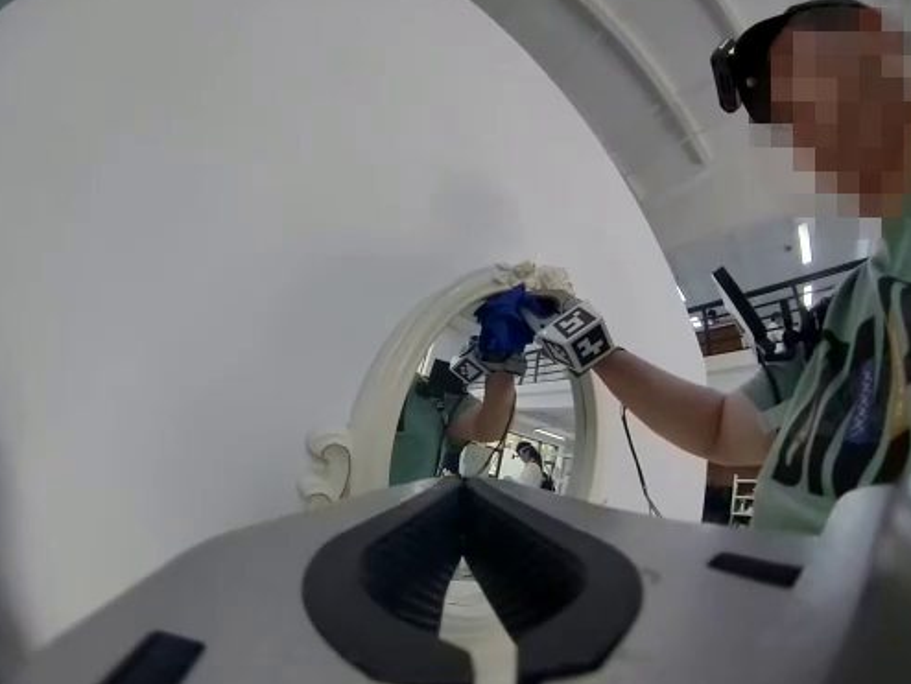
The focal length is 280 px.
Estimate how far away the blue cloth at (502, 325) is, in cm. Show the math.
True span ≈ 14.1 cm
Edge pixels: (481, 353), (528, 294)
Span in pixels = √((528 - 481)² + (353 - 294)²) = 75 px
Depth = focal length · true span / span in pixels = 280 · 14.1 / 75 = 52.6 cm
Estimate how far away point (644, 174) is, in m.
3.84
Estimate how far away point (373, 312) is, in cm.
38.0
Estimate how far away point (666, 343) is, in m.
1.07
